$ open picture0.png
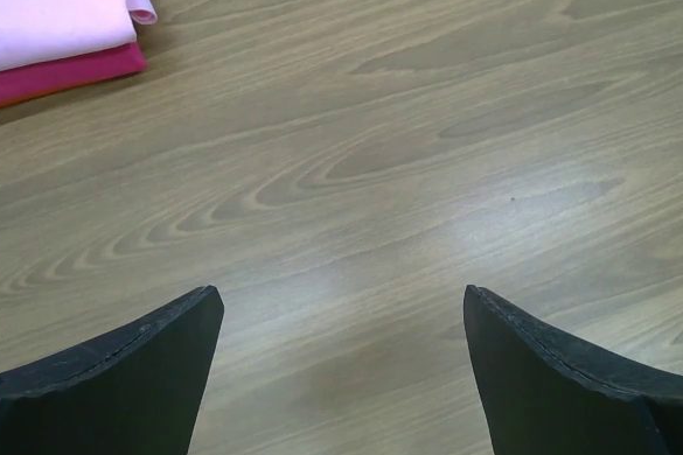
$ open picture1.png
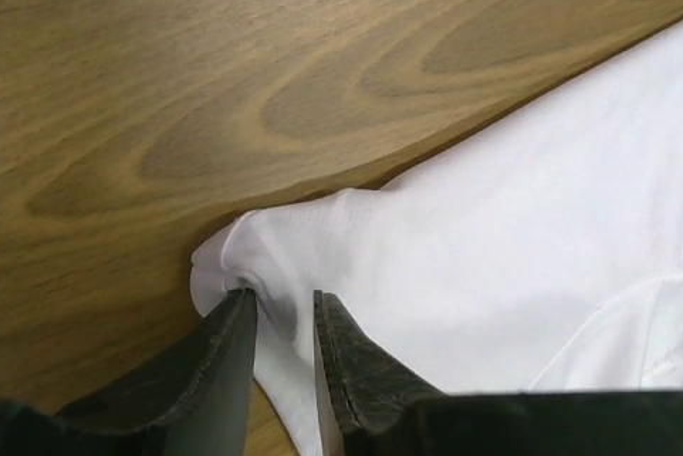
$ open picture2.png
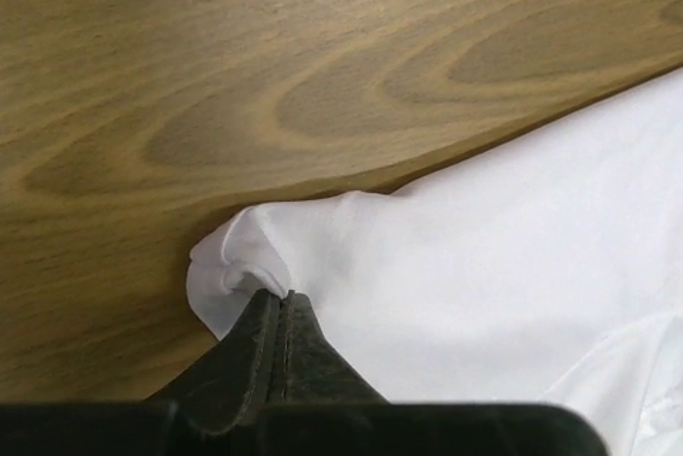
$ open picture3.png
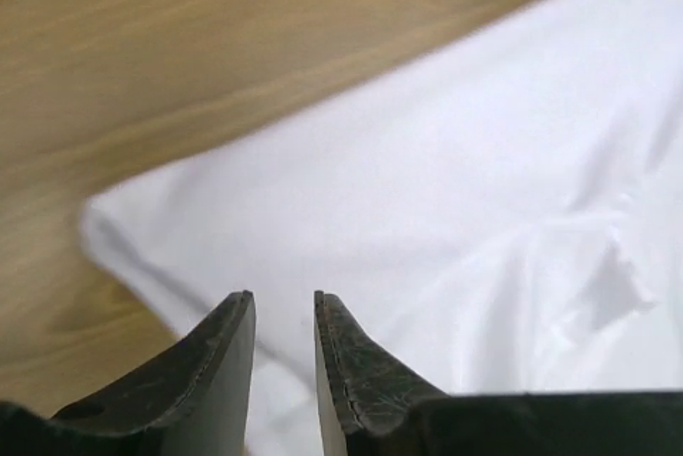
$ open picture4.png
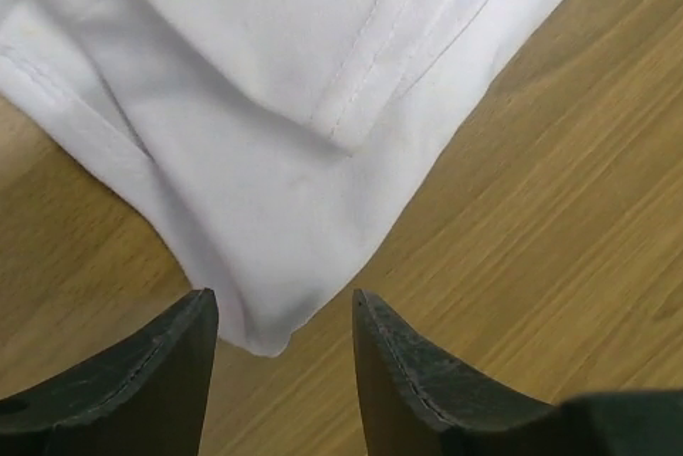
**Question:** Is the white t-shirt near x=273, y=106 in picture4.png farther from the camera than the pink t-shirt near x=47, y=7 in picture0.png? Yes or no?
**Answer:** no

